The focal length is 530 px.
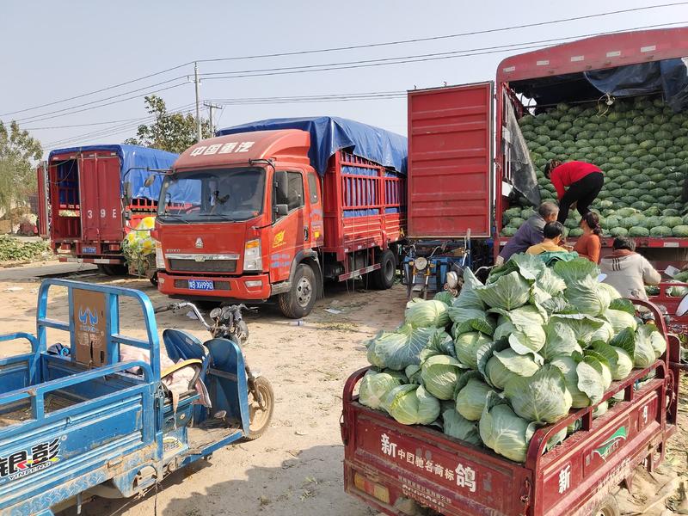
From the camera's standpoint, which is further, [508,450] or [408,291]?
[408,291]

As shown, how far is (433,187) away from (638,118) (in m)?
3.34

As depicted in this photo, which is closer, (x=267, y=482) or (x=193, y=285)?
(x=267, y=482)

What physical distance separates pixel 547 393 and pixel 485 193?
5.75 metres

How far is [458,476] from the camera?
2.27 m

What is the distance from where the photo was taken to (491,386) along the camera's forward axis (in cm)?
232

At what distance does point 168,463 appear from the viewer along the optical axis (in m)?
3.12

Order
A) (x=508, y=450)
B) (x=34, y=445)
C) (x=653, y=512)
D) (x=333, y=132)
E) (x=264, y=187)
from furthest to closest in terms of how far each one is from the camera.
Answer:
(x=333, y=132)
(x=264, y=187)
(x=653, y=512)
(x=34, y=445)
(x=508, y=450)

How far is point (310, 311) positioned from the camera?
8.76 m

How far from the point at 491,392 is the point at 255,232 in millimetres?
5315

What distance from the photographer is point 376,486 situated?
103 inches

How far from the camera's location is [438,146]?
7.78 m

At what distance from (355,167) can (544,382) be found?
766 cm

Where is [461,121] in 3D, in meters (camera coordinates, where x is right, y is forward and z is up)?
(1.69, 7.59, 1.97)

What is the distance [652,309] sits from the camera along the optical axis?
3.49 meters

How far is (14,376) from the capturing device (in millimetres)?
3625

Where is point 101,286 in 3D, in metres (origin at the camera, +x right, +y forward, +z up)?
(-1.49, 3.23, -0.18)

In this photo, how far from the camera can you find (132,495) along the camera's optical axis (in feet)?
9.61

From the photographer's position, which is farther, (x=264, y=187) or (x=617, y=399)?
(x=264, y=187)

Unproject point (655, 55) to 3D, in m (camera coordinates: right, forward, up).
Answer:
(3.92, 6.62, 2.55)

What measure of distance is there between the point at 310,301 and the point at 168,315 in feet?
7.99

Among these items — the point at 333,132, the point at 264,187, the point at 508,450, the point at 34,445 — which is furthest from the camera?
the point at 333,132

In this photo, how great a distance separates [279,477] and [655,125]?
24.8 feet
